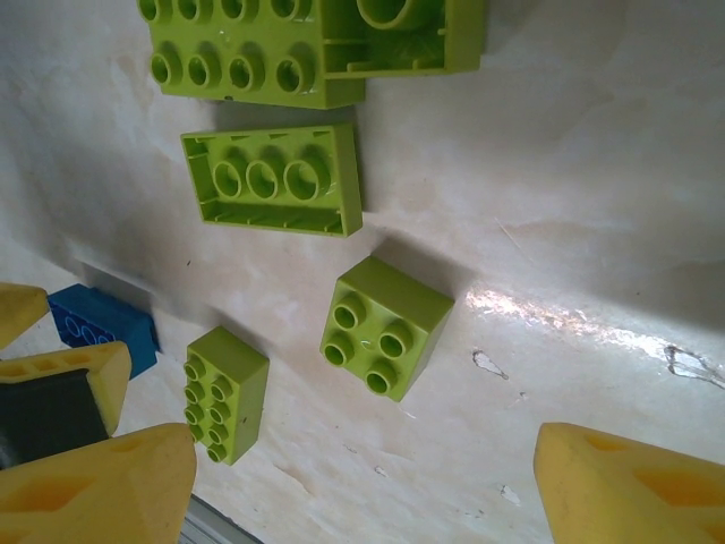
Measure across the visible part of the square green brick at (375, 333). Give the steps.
Real size ≈ 3.6 cm
Edge pixels: (353, 374), (407, 275)
Size in the image = √((407 - 353)² + (374 - 275)²) = 113 px
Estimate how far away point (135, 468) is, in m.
0.07
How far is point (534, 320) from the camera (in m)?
0.12
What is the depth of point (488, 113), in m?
0.11
